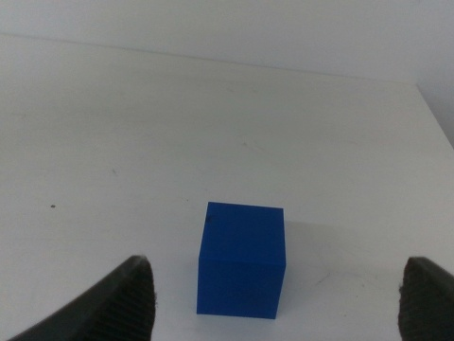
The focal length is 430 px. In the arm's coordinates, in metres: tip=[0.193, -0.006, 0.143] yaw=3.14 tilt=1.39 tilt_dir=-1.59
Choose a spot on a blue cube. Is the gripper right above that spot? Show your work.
Blue cube: pixel (241, 258)
Spot straight below the gripper: below the image
Offset right in the image ≈ -0.006 m
Offset up in the image ≈ 0.095 m
Image right, in the arm's axes = (cos(yaw), sin(yaw)) = (cos(3.14), sin(3.14)) = (-1.000, 0.002)
Image up, in the arm's axes = (-sin(yaw), cos(yaw)) = (-0.002, -1.000)
Move = offset right × image right + offset up × image up = -0.006 × (-1.000, 0.002) + 0.095 × (-0.002, -1.000) = (0.006, -0.095) m
Goal = tip + move = (0.193, -0.006) + (0.006, -0.095) = (0.199, -0.101) m
Distance to move = √(0.006² + (-0.095)²) = 0.095 m
Lined up (within 0.02 m)? 0.095 ≥ 0.02, so no
